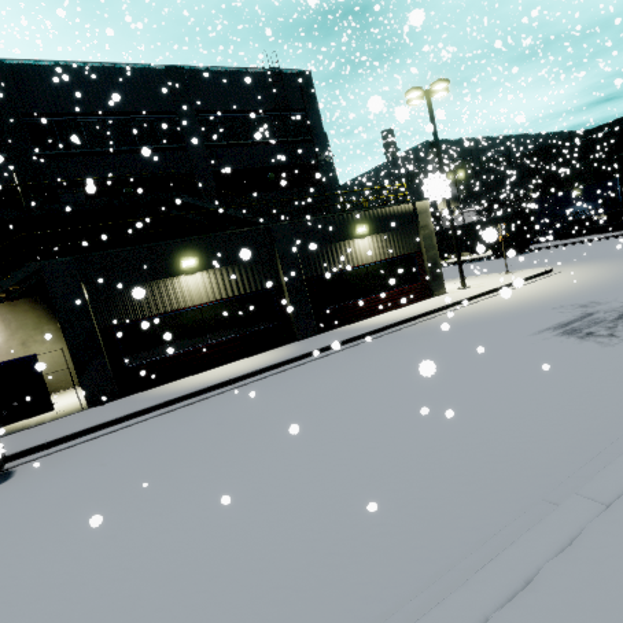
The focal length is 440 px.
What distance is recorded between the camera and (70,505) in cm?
795

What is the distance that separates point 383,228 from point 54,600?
18.8 m

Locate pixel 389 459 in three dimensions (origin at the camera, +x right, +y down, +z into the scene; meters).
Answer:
(1.19, 2.24, 6.47)

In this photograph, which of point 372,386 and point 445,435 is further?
point 372,386

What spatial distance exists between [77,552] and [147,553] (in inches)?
50.1

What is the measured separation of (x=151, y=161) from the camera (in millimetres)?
24369

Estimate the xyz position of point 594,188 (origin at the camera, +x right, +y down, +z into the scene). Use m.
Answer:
(32.08, -13.80, 47.42)

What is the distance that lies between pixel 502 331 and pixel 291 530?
9.55 m

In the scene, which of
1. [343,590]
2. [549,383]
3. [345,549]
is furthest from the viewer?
[549,383]

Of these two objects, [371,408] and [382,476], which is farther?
[371,408]

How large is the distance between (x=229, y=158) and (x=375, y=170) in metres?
42.0

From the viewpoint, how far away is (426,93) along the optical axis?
71.2 ft

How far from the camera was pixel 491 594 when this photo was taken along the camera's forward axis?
3153 millimetres

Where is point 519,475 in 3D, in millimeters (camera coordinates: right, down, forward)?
(2563, 2024, 5102)

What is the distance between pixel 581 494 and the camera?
4.01 meters

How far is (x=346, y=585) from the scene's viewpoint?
4.10 metres

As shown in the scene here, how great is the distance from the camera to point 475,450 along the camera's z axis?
602 centimetres

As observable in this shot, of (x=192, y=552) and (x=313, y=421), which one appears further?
(x=313, y=421)

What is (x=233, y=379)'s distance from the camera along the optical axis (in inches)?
559

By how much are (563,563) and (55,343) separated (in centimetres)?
2355

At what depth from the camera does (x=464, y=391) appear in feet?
27.6

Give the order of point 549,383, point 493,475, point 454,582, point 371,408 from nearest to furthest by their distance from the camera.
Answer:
1. point 454,582
2. point 493,475
3. point 549,383
4. point 371,408

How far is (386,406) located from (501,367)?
2.84 m
